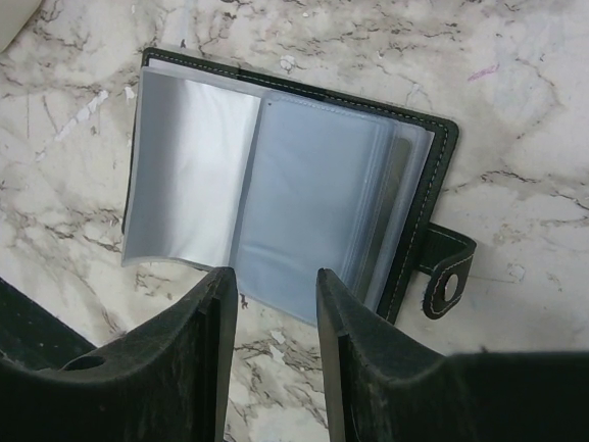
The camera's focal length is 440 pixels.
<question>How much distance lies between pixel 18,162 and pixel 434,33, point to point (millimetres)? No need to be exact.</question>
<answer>284</answer>
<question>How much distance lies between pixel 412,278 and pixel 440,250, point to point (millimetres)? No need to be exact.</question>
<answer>18</answer>
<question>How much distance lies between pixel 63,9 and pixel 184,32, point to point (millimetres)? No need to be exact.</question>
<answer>94</answer>
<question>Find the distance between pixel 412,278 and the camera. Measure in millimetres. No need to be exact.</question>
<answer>190</answer>
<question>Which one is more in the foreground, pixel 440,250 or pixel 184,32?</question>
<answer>pixel 440,250</answer>
